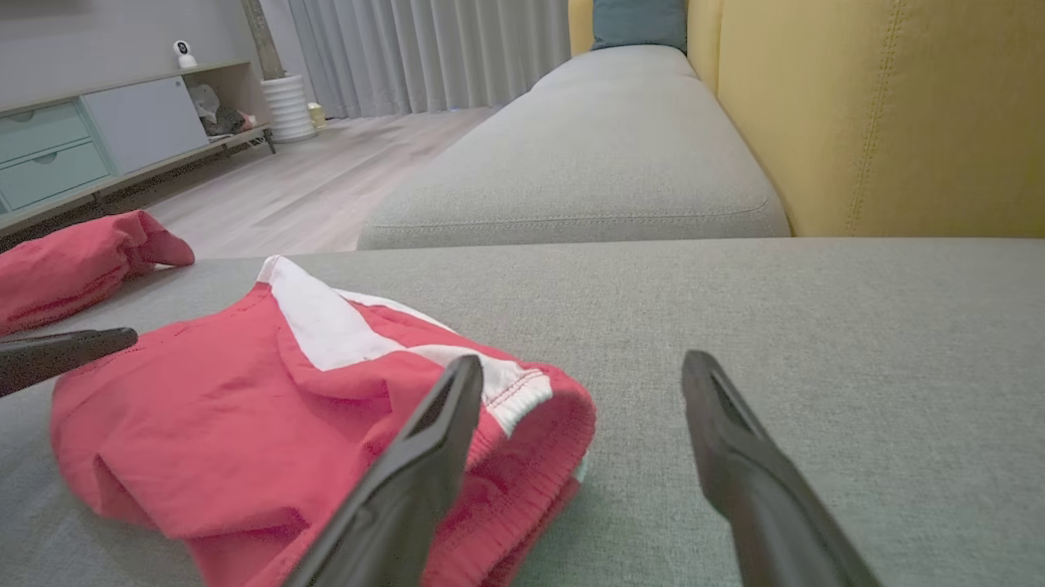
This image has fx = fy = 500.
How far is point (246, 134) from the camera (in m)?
2.639
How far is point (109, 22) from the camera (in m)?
2.190
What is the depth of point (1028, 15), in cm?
37.5
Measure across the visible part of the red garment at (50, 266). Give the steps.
Real size ≈ 6.6 cm
Edge pixels: (42, 238), (66, 316)
Size in pixels = √((66 - 42)² + (316 - 238)²) = 82 px
